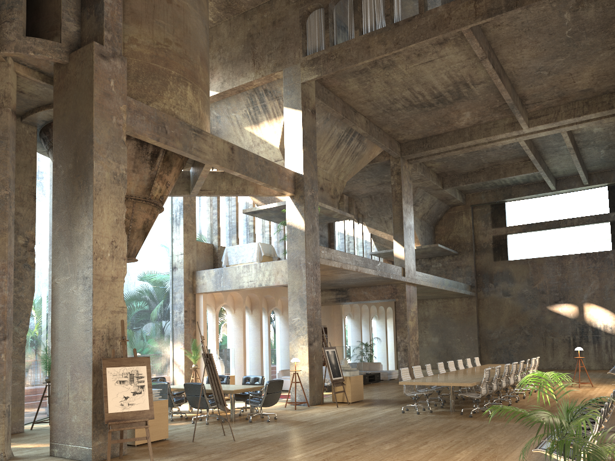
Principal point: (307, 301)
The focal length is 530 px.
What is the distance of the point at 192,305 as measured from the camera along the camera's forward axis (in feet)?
55.2

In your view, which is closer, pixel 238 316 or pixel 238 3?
pixel 238 3

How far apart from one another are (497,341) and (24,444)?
77.0ft

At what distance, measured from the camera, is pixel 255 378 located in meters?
13.1

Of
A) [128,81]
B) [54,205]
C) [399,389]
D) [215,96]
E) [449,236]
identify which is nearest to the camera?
[54,205]

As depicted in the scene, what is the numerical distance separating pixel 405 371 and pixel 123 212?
23.8ft

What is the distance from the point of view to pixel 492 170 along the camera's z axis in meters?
24.1

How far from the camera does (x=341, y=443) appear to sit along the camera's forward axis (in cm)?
873

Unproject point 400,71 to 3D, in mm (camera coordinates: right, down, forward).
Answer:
(2665, -6612, 15157)

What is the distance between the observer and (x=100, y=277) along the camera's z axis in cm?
809

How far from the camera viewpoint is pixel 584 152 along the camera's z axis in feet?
73.3

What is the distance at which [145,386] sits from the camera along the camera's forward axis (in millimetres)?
7905

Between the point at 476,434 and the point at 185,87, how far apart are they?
9074 mm

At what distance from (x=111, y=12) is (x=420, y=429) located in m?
8.95

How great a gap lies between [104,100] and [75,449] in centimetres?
544

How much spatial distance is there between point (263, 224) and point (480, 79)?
9113 millimetres

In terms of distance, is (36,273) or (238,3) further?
(36,273)

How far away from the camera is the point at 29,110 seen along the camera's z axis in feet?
34.5

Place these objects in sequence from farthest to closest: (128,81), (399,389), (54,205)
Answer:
(399,389) > (128,81) > (54,205)

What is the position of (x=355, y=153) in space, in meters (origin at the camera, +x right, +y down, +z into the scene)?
(1.80, -5.52, 19.69)

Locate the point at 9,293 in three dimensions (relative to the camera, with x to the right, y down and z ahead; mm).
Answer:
(-4742, -128, 8410)

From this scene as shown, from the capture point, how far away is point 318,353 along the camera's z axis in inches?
566

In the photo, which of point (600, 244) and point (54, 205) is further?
point (600, 244)
